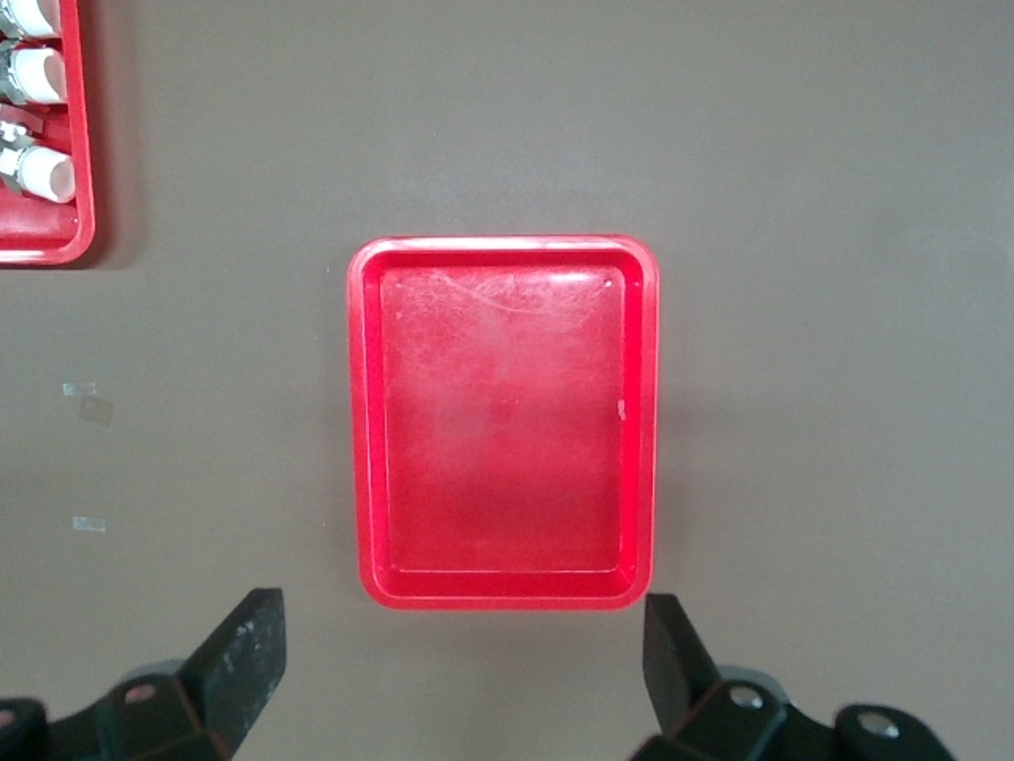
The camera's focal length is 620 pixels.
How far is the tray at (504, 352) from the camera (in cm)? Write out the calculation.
True span ≈ 32.8 cm
Edges: (502, 238), (507, 607)
Span in pixels = √((507 − 502)² + (607 − 238)²) = 369 px
Depth = focal length × true span / span in pixels = 620 × 32.8 / 369 = 55.1 cm
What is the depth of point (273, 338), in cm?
55.9
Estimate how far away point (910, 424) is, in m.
0.56
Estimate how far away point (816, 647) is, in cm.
58.3
